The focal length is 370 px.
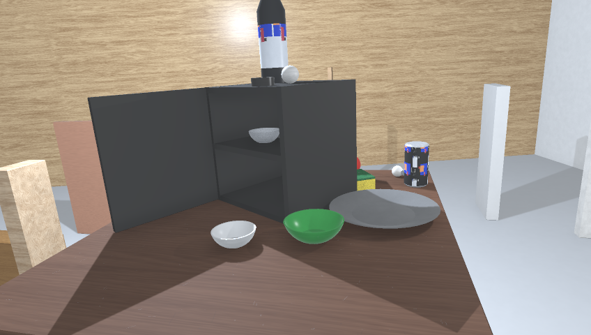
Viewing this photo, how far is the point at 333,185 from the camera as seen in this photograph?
3.063 ft

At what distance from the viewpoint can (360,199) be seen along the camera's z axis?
0.957 m

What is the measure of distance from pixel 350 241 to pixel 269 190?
0.362 meters

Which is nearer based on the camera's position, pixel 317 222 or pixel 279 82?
pixel 317 222

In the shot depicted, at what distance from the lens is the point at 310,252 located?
71.9 cm

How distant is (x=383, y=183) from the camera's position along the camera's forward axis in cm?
110.9

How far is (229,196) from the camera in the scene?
3.359 ft

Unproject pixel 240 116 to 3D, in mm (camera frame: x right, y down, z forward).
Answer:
(-156, -145, 1045)

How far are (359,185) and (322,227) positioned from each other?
0.269 m

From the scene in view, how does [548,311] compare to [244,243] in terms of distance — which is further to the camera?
[548,311]

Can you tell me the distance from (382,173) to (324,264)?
60.7cm

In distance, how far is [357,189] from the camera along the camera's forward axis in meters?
1.037

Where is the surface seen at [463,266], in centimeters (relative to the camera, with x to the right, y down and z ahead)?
(29.0, 17.1, 63.8)

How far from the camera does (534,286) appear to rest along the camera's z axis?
6.844 ft

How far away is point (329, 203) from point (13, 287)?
25.99 inches

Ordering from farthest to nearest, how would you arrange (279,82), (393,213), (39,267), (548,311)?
(548,311)
(279,82)
(393,213)
(39,267)

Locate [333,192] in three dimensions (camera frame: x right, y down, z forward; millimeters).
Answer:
(96, 63, 938)

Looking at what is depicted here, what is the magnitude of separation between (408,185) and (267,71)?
51.0cm

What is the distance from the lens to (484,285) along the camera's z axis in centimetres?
211.9

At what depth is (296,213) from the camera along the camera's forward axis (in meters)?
0.815

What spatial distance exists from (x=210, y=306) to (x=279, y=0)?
0.764m

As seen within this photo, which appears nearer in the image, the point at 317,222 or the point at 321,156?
the point at 317,222

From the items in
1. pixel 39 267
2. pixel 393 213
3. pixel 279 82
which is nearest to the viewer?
pixel 39 267
